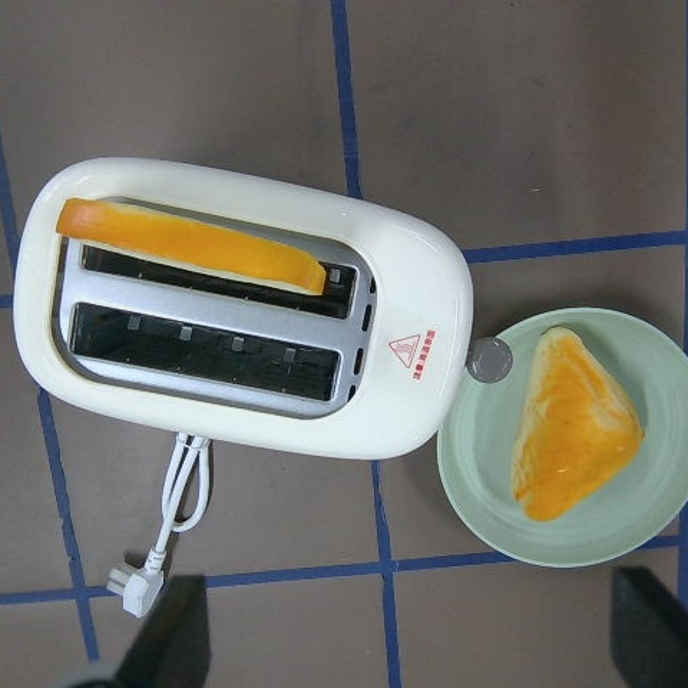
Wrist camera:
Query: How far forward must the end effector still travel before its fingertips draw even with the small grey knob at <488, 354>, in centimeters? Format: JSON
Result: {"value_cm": 18.9}
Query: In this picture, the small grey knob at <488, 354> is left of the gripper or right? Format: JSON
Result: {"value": "right"}
